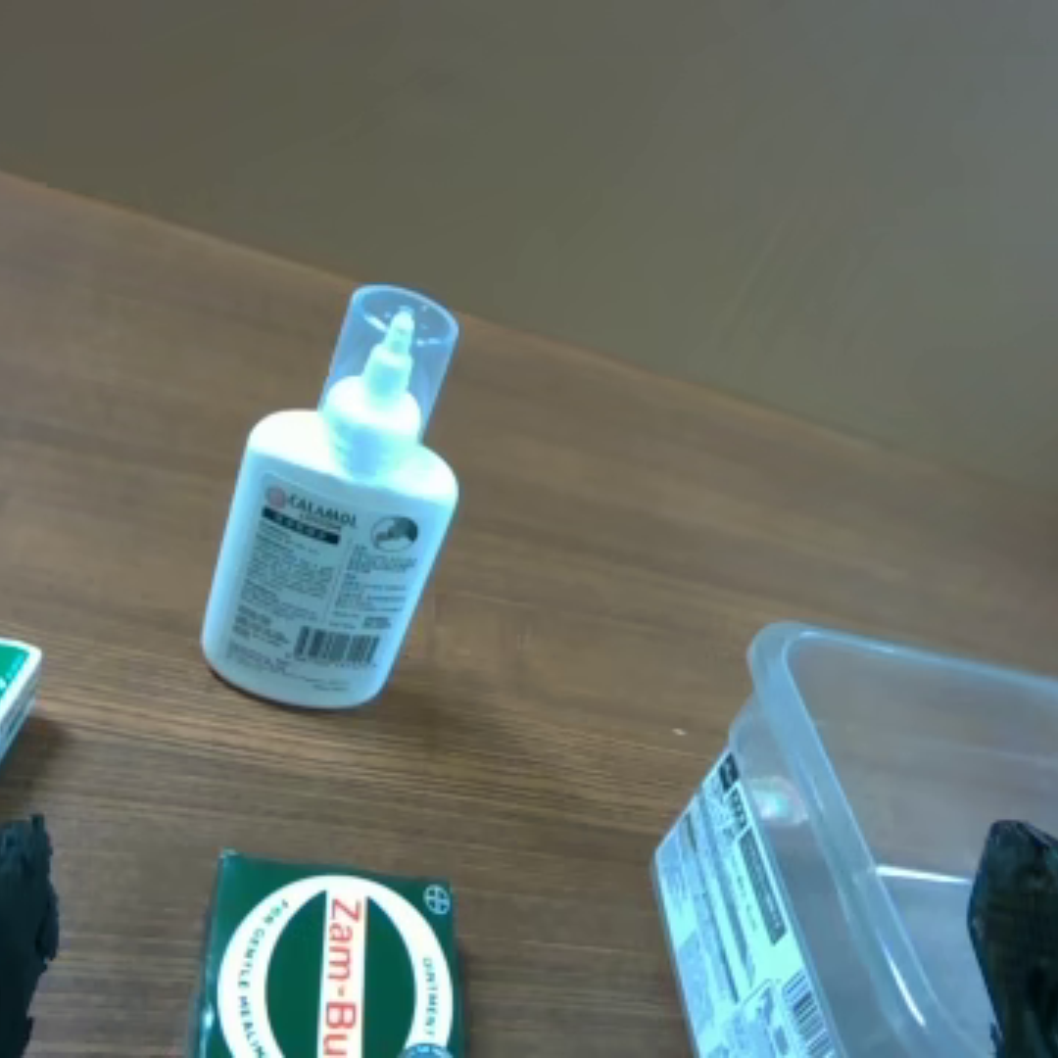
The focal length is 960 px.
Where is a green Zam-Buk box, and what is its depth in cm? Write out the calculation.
Position in the image: (330, 959)
Endpoints: (207, 955), (454, 955)
Apparent span = 454 − 207 = 247 px
Actual span ≈ 5.8 cm
Distance from the camera = focal length × actual span / apparent span = 960 × 5.8 / 247 = 22.5 cm
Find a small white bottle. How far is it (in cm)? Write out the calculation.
Position in the image: (345, 501)
Endpoints: (241, 462), (445, 530)
Apparent span = √((445 − 241)² + (530 − 462)²) = 215 px
Actual span ≈ 6.1 cm
Distance from the camera = focal length × actual span / apparent span = 960 × 6.1 / 215 = 27.2 cm
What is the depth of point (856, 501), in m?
0.61
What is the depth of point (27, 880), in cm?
9.1
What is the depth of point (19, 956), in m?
0.09
